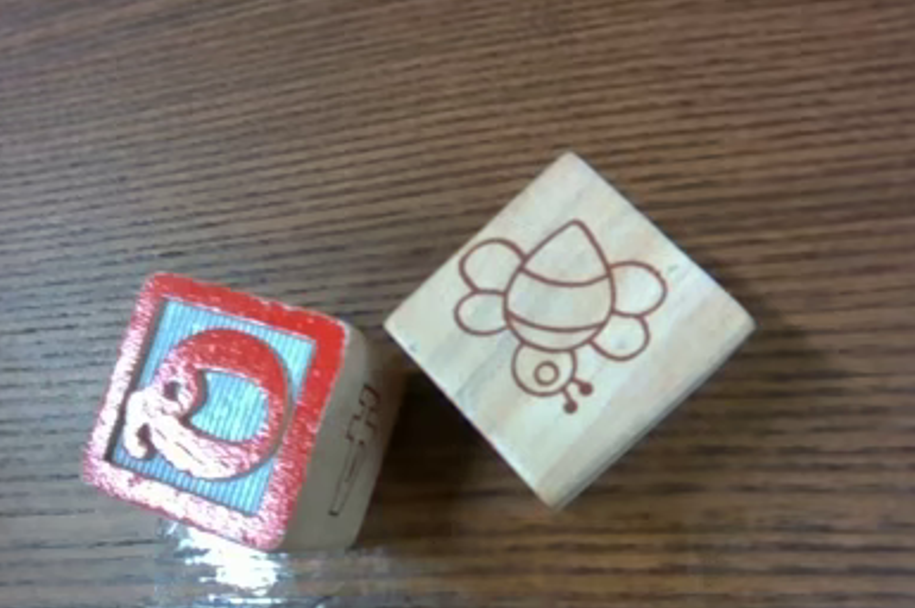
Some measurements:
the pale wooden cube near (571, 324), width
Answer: 3.0 cm.
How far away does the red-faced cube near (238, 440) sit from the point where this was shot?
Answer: 9.5 cm.
